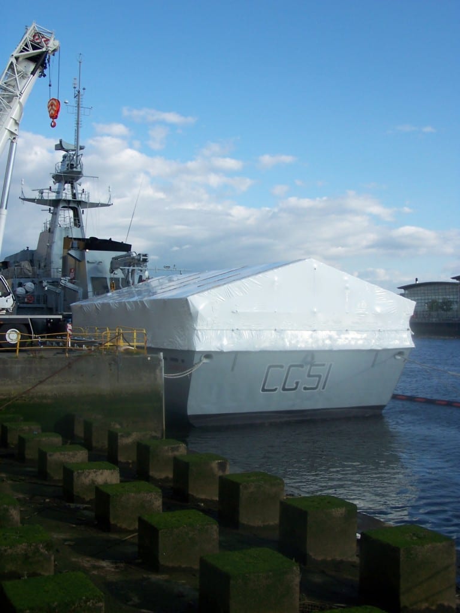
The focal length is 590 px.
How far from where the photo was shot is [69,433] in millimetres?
16891

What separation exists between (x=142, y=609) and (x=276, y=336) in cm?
1413

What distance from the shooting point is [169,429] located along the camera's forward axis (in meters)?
20.6

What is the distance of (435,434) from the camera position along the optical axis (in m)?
21.2

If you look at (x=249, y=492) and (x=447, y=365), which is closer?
(x=249, y=492)

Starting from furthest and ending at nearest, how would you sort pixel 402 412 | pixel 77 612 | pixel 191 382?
pixel 402 412 → pixel 191 382 → pixel 77 612

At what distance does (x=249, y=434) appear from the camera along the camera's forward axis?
1992cm

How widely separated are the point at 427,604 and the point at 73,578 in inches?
153

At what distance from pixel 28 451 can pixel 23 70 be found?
52.3 feet

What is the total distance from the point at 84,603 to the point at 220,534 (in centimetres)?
402

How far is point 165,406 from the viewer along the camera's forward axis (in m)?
21.9

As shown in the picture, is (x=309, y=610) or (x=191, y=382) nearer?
(x=309, y=610)

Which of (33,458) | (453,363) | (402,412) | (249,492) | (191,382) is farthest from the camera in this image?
(453,363)

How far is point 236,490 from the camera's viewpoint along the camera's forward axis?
925cm

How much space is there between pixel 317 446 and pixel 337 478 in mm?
3634

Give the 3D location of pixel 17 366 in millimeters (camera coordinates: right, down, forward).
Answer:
(-5924, 1675, 16500)

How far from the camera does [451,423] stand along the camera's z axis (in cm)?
2314

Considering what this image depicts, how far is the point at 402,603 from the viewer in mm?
6465

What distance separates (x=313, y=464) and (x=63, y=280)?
22.3 meters

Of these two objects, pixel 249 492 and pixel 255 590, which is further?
pixel 249 492

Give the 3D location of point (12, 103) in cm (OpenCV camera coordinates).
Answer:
(-829, -775, 2266)

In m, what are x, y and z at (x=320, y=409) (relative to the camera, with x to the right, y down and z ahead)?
(3.38, 3.84, 22.06)

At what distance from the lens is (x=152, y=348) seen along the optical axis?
21672 millimetres
